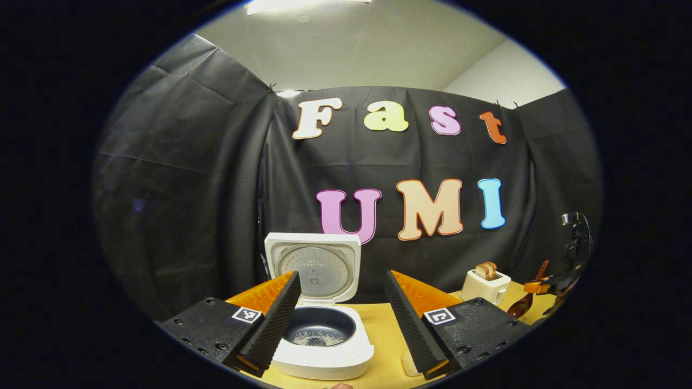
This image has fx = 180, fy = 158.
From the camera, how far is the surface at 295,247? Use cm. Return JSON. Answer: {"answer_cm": 39.5}
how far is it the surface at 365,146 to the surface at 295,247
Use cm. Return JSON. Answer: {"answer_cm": 68.4}
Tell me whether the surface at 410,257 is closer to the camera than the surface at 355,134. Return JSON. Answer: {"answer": true}
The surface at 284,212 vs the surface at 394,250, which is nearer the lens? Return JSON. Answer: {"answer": "surface at 394,250"}
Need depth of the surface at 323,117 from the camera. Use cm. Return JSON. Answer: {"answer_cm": 96.3}
